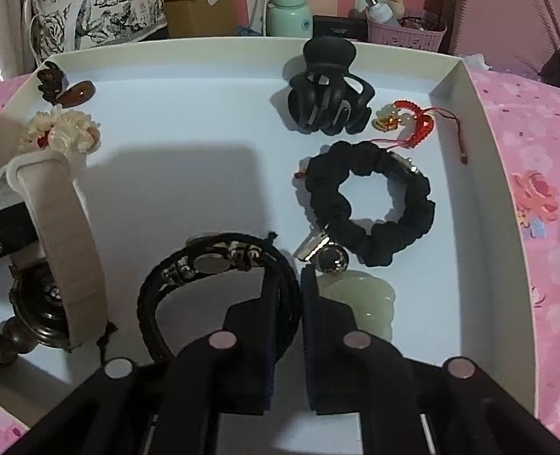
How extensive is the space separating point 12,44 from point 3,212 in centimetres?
44.5

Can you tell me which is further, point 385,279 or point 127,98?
point 127,98

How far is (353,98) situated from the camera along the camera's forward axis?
17.1 centimetres

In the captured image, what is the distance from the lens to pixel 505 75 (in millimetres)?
217

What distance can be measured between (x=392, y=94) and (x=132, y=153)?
17.3 cm

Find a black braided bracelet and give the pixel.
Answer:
(204, 271)

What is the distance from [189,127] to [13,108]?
15.9 centimetres

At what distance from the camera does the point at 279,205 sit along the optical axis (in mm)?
169

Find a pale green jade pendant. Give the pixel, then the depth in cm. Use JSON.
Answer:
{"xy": [363, 299], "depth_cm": 13.4}

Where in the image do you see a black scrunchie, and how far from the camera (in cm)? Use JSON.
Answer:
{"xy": [369, 204], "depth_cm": 16.6}

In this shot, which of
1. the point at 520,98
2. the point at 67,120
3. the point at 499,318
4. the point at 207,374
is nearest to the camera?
the point at 207,374

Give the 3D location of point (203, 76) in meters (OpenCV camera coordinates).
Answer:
(-0.056, -0.108, 0.223)

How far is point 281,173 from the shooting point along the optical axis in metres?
0.179

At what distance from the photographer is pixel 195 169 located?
0.184 m

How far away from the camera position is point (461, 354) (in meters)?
0.126

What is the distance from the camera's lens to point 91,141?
0.191 m

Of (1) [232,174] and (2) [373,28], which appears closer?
(1) [232,174]

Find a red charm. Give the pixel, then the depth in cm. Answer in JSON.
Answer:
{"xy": [413, 116], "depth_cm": 19.0}

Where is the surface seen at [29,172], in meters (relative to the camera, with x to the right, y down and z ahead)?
(-0.084, -0.016, 0.090)

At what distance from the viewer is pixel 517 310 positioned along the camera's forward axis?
10.7 centimetres

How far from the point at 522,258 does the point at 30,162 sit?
185 millimetres
